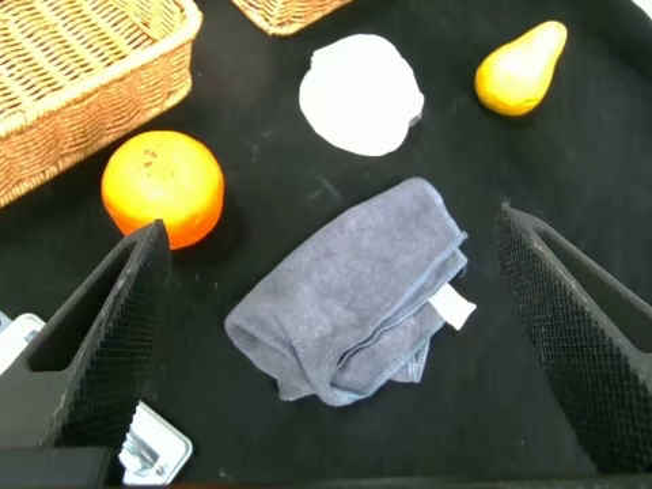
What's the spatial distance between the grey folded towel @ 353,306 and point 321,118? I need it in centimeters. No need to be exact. ~17 cm
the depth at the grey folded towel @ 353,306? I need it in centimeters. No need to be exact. ~30 cm
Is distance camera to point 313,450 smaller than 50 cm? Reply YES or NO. YES
